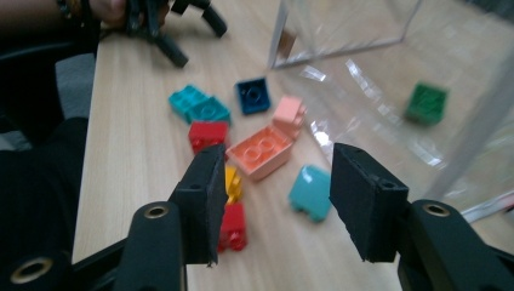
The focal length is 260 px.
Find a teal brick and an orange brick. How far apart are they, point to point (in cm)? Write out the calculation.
Teal brick: at (310, 193), depth: about 19.6 cm
Orange brick: at (262, 152), depth: about 22.4 cm
Difference across the image: about 4.6 cm
Depth difference = 22.4 - 19.6 = 2.8 cm
Straight-line distance = sqrt(difference across the image^2 + depth difference^2) = sqrt(4.6^2 + 2.8^2) = 5.4 cm
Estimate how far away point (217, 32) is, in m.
0.380
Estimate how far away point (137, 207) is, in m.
0.214
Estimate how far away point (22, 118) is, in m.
0.412
